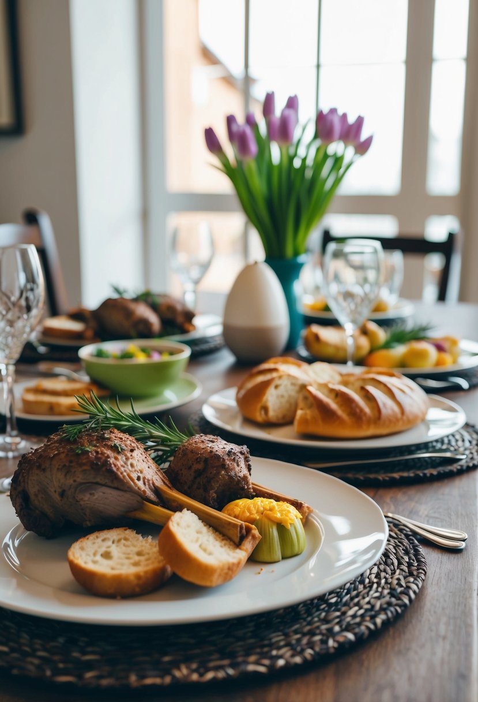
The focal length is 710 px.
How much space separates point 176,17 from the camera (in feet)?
12.3

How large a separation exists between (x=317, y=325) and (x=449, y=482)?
27.5 inches

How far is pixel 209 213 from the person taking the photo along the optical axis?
385 cm

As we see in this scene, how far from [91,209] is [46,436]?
2.82 metres

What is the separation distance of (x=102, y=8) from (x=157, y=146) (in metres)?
0.73

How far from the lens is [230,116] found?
1.55 m

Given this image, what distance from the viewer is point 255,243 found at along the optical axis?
377 centimetres

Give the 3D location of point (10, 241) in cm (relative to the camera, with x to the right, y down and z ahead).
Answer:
(-71, -34, 221)

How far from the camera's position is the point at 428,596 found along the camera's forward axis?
0.60 meters

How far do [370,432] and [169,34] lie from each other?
3404mm

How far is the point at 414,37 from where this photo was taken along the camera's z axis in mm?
3146

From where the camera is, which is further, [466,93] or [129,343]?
[466,93]

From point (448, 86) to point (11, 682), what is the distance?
125 inches

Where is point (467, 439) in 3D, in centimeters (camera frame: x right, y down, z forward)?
(32, 12, 100)

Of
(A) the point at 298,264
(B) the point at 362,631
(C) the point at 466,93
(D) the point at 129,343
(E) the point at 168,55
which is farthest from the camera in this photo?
(E) the point at 168,55

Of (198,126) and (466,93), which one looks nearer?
(466,93)

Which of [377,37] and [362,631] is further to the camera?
[377,37]

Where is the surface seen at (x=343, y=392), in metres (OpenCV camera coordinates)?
(0.14, 0.06, 0.95)

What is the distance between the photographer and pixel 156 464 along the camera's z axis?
697 millimetres

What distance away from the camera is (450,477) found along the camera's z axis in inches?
34.7

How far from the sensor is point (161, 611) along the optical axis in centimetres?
51

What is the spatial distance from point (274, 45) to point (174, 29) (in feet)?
2.06

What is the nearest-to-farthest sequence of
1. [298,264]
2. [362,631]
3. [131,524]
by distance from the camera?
[362,631], [131,524], [298,264]
